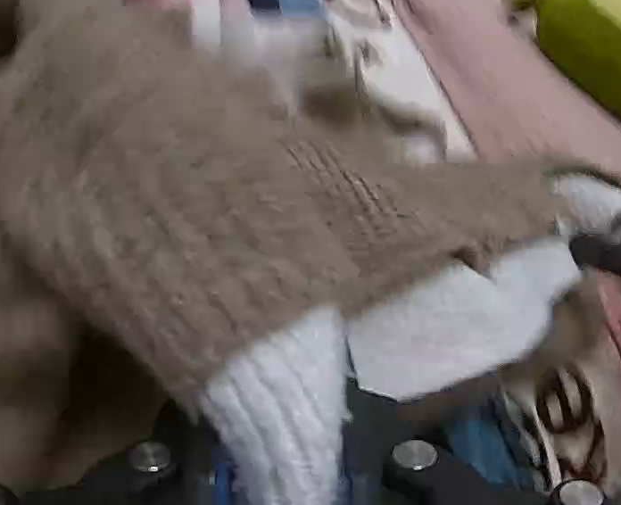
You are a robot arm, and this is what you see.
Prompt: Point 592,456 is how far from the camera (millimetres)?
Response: 346 mm

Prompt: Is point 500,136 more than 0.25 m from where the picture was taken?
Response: yes

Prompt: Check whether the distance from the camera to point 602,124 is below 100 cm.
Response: yes

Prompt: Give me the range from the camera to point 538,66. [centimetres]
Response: 55.6 cm

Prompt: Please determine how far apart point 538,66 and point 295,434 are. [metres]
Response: 0.586 m

